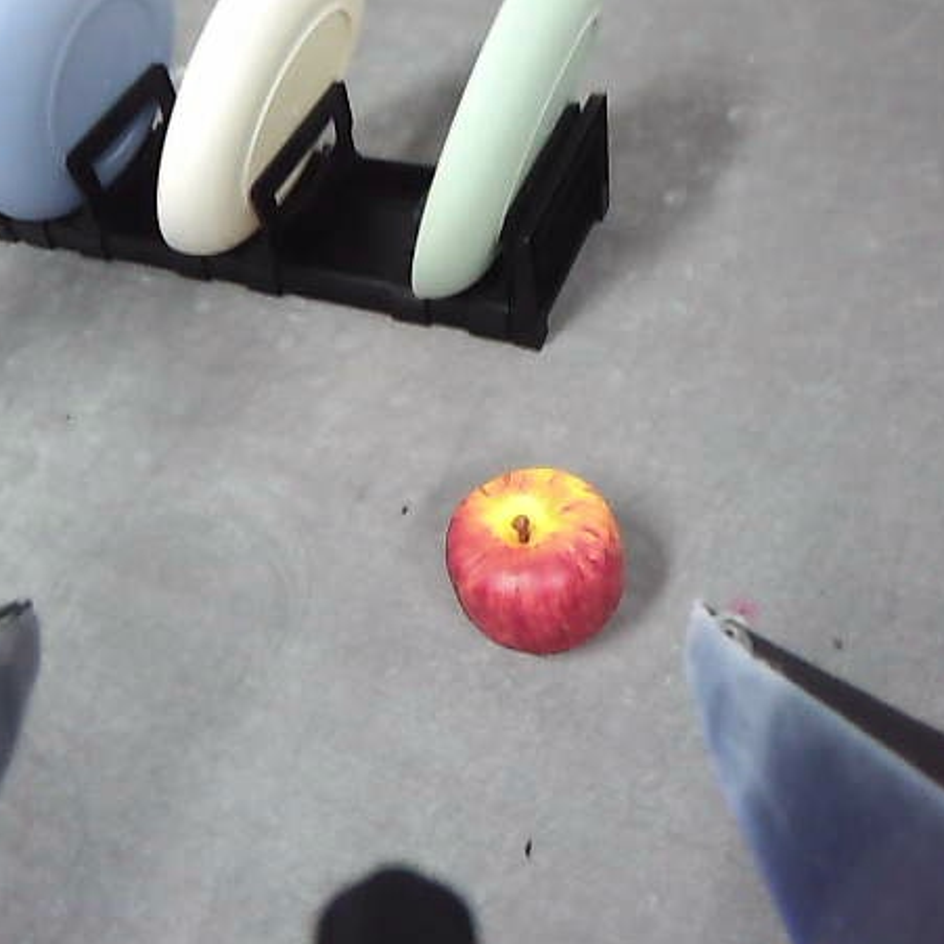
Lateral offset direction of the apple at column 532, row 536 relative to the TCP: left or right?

right

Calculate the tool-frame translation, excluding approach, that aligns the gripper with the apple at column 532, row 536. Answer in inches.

2.3 in right and 3.8 in down

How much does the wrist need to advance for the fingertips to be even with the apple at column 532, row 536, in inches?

8.6 in

